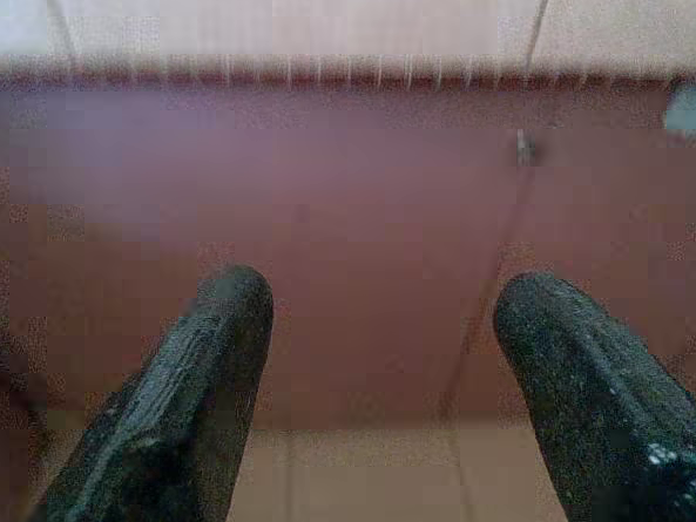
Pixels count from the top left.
In the comparison between pixel (499, 182) and pixel (147, 97), the closer to the camera is pixel (147, 97).
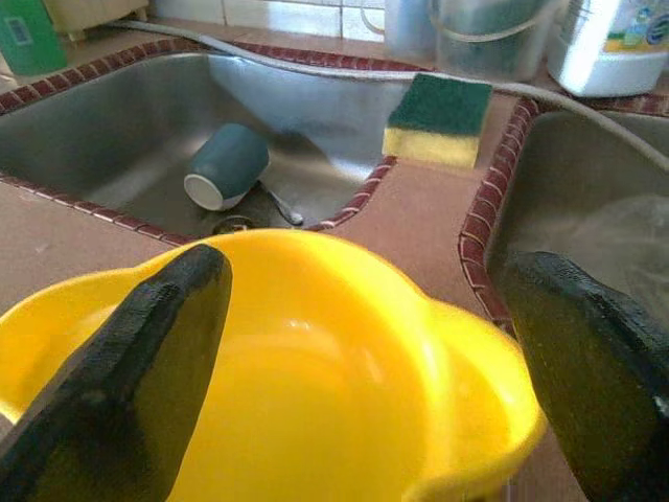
In the comparison between pixel (306, 421) and pixel (281, 118), the closer to the camera is pixel (306, 421).
